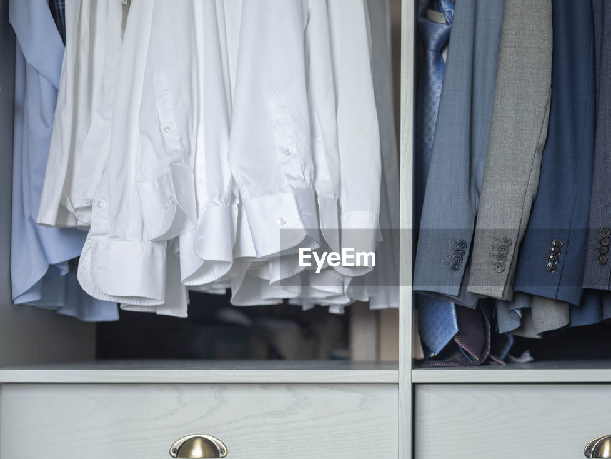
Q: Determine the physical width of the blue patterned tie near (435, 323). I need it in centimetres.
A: About 8.7 centimetres across.
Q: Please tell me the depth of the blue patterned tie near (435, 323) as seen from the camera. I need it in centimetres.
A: Maybe 125.2 centimetres.
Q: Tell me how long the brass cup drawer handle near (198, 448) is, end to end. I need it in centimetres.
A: I make the brass cup drawer handle near (198, 448) about 8.3 centimetres.
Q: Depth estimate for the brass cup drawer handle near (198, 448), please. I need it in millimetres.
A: Roughly 1153 millimetres from the viewpoint.
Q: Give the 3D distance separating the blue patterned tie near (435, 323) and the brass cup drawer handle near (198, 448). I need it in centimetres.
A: I get 40.4 centimetres.
